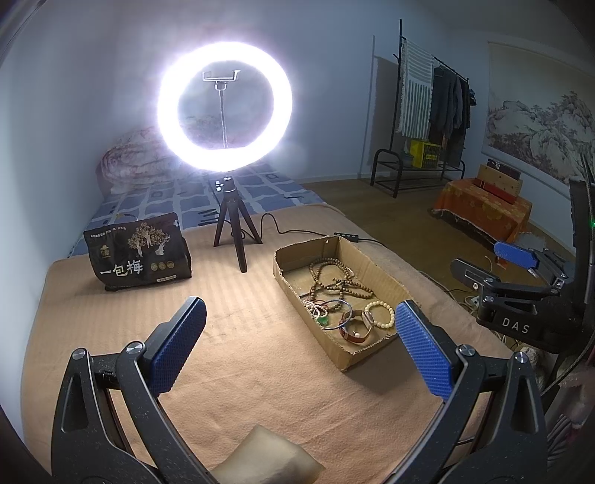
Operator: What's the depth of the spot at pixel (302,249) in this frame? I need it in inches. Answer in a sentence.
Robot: The spot at pixel (302,249) sits 19.0 in from the camera.
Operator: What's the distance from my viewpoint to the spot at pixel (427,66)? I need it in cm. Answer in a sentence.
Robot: The spot at pixel (427,66) has a depth from the camera of 145.3 cm.
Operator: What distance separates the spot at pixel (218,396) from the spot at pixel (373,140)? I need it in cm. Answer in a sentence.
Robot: From the spot at pixel (218,396) to the spot at pixel (373,140) it is 238.5 cm.
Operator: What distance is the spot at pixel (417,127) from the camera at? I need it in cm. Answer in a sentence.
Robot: Along the camera's viewing axis, the spot at pixel (417,127) is 175.1 cm out.
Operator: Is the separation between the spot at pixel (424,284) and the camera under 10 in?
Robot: No.
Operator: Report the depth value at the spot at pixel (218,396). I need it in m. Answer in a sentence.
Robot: From the viewpoint of this photo, the spot at pixel (218,396) is 0.247 m away.
